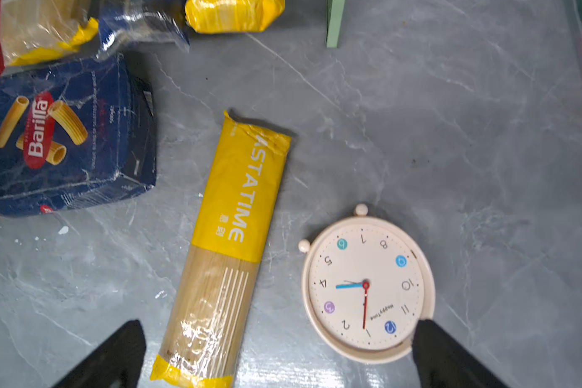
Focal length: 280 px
**Question:** Range to the yellow PASTATIME bag at pixel (195, 360)?
**Answer:** 0.273 metres

**Question:** Range to the clock at pixel (368, 282)?
**Answer:** 0.275 metres

**Question:** How wide is the clock at pixel (368, 282) from the gripper's point of view?
**Answer:** 0.123 metres

